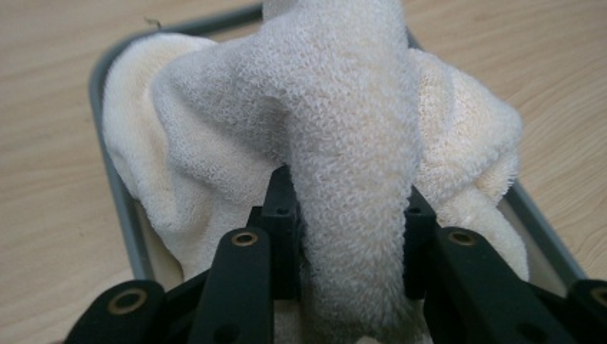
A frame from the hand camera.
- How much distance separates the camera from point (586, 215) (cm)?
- Estimated at 25.8 cm.
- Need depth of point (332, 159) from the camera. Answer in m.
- Maybe 0.081 m.
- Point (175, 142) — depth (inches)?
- 4.7 in.
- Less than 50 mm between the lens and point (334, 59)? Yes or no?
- No
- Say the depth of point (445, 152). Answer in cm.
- Approximately 10.0 cm.
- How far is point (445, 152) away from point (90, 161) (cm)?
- About 26.6 cm.
